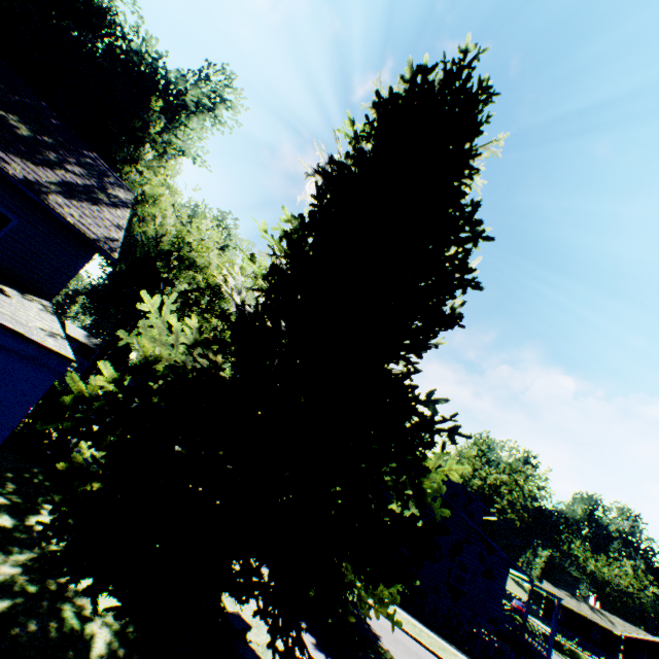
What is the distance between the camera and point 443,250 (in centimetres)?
714

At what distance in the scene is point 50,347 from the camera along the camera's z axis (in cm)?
714

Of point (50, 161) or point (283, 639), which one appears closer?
point (283, 639)

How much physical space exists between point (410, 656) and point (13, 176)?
20347 mm

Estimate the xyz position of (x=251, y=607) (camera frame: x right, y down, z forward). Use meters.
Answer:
(-2.10, 7.49, 8.89)

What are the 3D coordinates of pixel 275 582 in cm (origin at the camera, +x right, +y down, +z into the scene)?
(-78, 367, 478)

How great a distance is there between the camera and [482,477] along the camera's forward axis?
191 ft

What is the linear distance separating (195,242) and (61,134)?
8499 millimetres

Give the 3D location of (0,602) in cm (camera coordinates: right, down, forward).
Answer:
(-510, 424, 511)

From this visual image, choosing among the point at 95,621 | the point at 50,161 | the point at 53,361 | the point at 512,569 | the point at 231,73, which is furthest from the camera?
the point at 231,73

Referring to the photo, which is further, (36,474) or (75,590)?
(36,474)

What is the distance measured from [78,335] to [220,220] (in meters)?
51.3

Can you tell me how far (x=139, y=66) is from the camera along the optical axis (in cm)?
2158

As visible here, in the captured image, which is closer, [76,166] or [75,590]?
[75,590]

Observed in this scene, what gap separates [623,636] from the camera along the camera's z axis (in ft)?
164

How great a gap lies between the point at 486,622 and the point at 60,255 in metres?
29.1

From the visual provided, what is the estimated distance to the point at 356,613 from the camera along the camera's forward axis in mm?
13109

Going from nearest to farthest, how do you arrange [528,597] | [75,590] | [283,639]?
[283,639]
[75,590]
[528,597]

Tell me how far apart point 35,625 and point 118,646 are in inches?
52.0

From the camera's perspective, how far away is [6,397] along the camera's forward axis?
6816 millimetres

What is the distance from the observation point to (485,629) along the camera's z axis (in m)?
21.1

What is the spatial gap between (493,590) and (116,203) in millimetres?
30341

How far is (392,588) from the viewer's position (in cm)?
592
